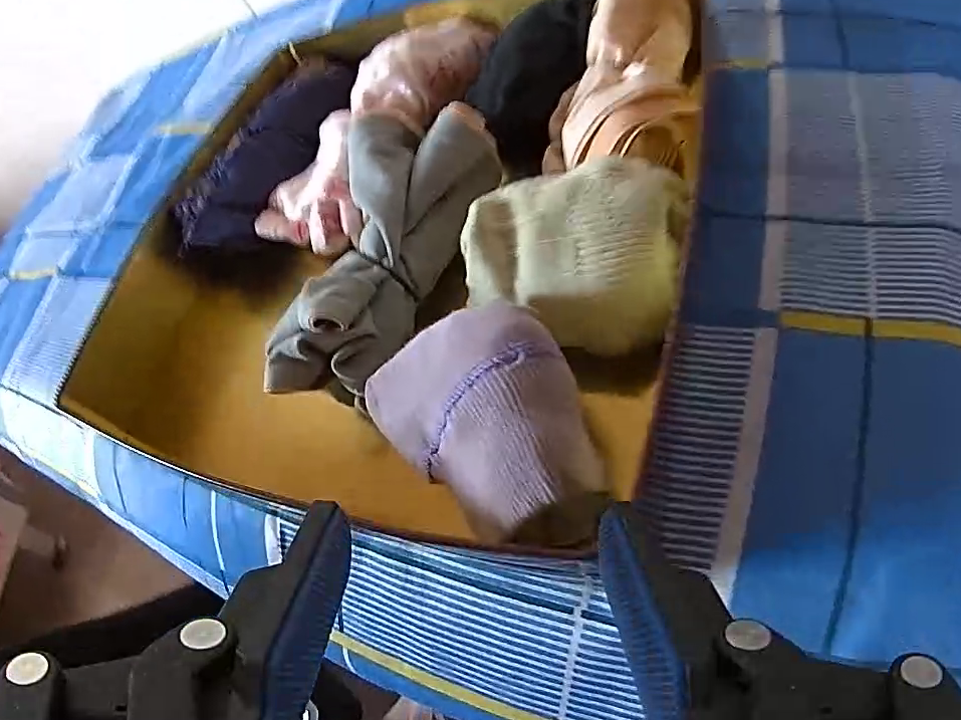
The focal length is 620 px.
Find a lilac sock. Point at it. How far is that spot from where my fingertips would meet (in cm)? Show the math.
Where the fingertips would meet: at (478, 517), depth ≈ 12.9 cm
Lilac sock: at (486, 412), depth ≈ 16.2 cm
Ahead = object depth - fingertip depth = 16.2 - 12.9 = 3.3 cm
Right of the fingertips ≈ 0.2 cm
Down from the fingertips ≈ -1.9 cm
Straight-line distance = √(ahead² + right² + down²) = √(3.3² + 0.2² + (-1.9)²) = 3.8 cm
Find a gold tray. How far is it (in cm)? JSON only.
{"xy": [184, 374], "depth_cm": 31.3}
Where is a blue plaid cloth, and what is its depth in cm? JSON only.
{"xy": [937, 292], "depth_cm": 17.3}
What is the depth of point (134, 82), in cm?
68.1
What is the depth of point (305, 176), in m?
0.295
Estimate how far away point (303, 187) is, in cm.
29.3
